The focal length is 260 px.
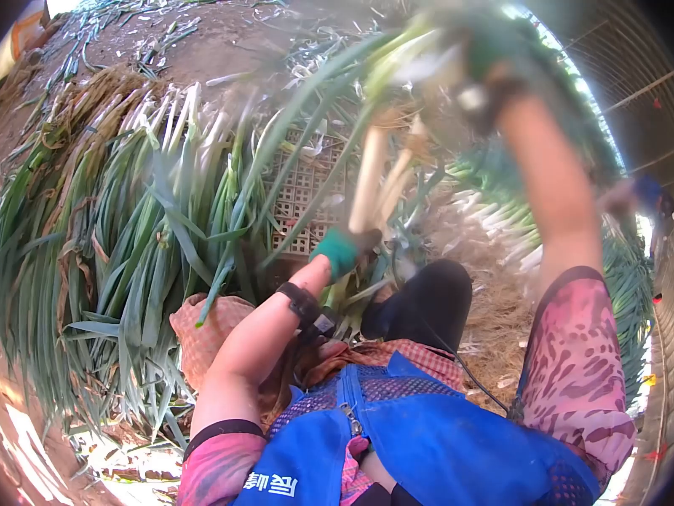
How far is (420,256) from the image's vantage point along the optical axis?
3.380 ft

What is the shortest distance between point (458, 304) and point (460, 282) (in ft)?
0.152

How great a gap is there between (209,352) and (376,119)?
41.0 centimetres

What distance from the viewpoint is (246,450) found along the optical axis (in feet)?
0.558

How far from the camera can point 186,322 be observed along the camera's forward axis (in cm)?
34.2

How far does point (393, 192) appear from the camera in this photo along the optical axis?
416mm

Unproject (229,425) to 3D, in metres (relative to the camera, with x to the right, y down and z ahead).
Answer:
(-0.100, 0.162, 0.189)

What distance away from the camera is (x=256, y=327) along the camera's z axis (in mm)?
305

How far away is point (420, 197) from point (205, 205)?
821mm

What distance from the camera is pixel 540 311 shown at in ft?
0.624

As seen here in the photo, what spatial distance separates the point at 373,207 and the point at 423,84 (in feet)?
0.701

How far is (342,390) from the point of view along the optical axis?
255 mm

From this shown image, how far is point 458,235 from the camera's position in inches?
36.36

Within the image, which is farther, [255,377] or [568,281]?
[255,377]

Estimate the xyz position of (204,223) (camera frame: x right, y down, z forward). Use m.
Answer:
(-0.301, -0.070, 0.532)

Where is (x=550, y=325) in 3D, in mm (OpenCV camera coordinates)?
(188, 62, 163)

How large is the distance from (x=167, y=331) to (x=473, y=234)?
3.288 ft

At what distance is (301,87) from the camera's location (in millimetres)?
1012

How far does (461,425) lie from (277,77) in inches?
49.78
